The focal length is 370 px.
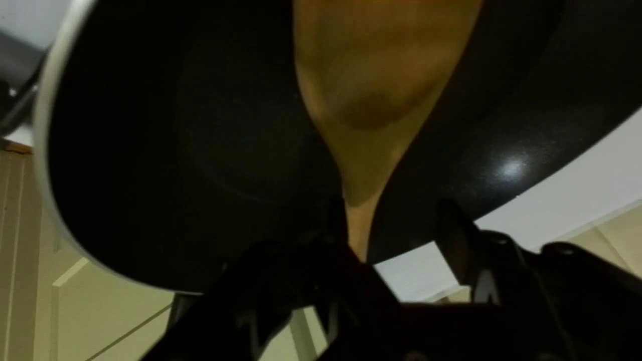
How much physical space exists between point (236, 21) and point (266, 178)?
9.1cm

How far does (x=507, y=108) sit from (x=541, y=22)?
0.052m

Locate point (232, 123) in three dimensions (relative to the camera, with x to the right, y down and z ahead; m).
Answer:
(-0.041, -0.026, 0.164)

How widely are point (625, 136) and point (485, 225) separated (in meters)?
0.118

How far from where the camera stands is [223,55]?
13.7 cm

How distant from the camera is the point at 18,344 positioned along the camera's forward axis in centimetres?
94.0

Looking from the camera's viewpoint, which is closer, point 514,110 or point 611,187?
point 514,110

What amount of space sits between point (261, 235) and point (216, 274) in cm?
3.3

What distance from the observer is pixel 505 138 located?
0.762 ft

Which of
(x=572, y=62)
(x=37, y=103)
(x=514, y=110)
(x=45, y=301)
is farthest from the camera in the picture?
(x=45, y=301)

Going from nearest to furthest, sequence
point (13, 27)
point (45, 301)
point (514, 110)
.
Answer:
point (13, 27) < point (514, 110) < point (45, 301)

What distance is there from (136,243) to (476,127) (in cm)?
19.5

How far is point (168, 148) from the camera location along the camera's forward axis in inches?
5.77

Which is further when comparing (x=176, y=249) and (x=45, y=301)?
(x=45, y=301)

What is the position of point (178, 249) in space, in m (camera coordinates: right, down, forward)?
(-0.069, 0.032, 0.175)

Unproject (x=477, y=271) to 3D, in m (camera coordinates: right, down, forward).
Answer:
(0.055, 0.032, 0.131)

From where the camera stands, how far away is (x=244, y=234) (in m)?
0.215

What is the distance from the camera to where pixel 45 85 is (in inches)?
2.89

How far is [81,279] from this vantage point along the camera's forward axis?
92.5cm

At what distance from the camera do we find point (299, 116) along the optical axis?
17.7cm

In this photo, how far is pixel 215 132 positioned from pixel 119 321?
80.8 centimetres

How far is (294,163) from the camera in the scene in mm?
201

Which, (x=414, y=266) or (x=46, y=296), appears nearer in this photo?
(x=414, y=266)
